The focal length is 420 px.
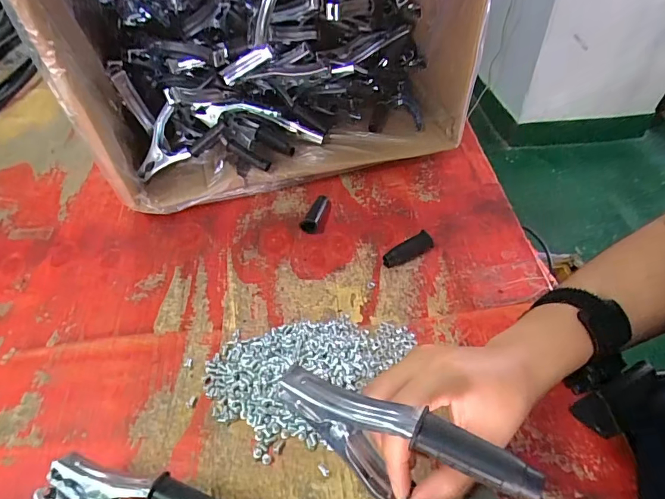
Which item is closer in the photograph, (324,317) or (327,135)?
(324,317)

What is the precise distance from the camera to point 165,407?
40.2 centimetres

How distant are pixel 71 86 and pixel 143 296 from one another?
23.7 cm

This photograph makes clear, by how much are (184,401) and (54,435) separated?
11.9 cm

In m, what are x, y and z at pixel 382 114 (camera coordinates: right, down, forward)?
(0.081, -0.220, 0.684)

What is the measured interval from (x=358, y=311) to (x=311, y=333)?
6.0 cm

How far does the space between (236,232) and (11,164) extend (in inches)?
17.62

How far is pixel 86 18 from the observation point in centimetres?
52.2

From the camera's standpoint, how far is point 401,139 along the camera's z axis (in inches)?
25.09

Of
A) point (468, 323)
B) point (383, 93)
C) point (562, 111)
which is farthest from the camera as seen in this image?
point (562, 111)

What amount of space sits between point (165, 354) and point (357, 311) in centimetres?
20.8

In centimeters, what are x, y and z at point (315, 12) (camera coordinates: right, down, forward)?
(-2.3, -32.2, 57.3)

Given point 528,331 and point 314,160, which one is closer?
point 528,331

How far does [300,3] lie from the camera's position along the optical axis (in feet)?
1.83

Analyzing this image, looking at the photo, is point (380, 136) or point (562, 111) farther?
point (562, 111)

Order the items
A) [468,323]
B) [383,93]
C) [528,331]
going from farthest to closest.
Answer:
[383,93], [468,323], [528,331]

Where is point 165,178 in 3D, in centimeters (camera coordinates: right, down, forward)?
(-23.8, -10.1, 60.1)

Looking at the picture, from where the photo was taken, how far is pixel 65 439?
38.7cm

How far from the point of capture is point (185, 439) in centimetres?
38.2

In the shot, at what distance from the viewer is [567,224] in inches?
63.07

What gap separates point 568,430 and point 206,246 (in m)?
0.44

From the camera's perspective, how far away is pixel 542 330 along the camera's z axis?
29.9 cm

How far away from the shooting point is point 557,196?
1684mm
